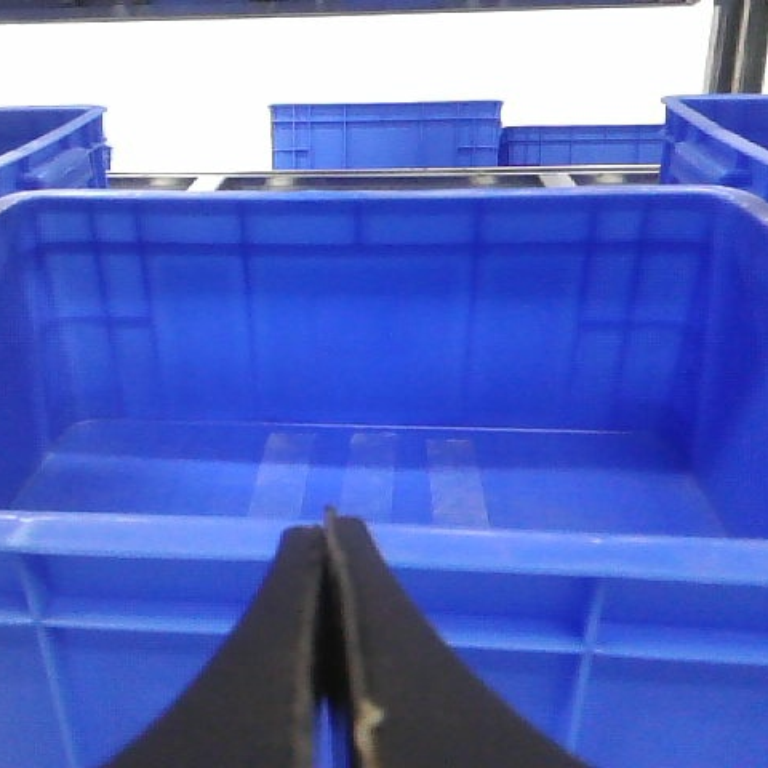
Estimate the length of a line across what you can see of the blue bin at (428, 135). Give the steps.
Actual size ≈ 42.0 cm
Edges: (273, 137), (500, 133)
Size in the image = √((500 - 273)² + (137 - 133)²) = 227 px
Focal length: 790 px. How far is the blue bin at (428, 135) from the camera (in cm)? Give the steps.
Distance = focal length × actual size / size in the image = 790 × 42.0 / 227 = 146.2 cm
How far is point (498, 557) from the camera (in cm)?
18.2
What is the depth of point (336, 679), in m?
0.09
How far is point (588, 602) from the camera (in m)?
0.19
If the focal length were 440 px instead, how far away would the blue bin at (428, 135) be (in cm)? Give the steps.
Distance = focal length × actual size / size in the image = 440 × 42.0 / 227 = 81.4 cm
